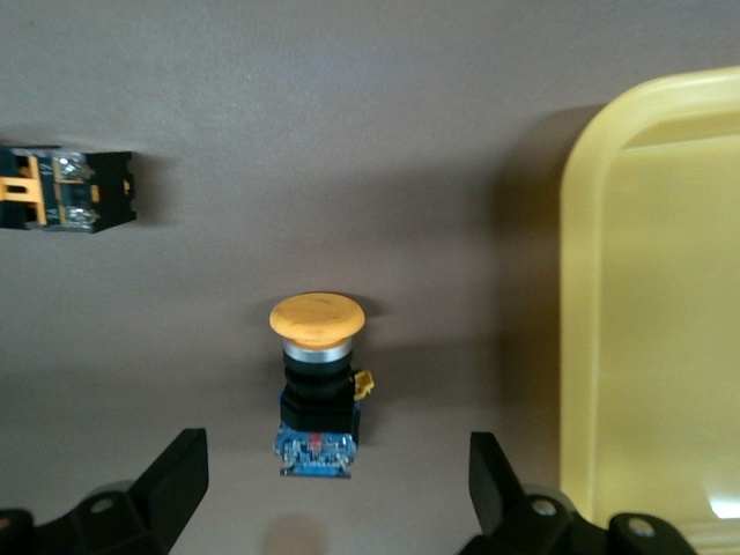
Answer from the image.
<question>Going by the picture, should the yellow tray at (x=651, y=197) be shifted right or left to make it less off-centre?</question>
<answer>Left.</answer>
<question>To approach the yellow tray at (x=651, y=197), should a gripper at the image's centre head right or left in the picture?</question>
<answer>Right.</answer>
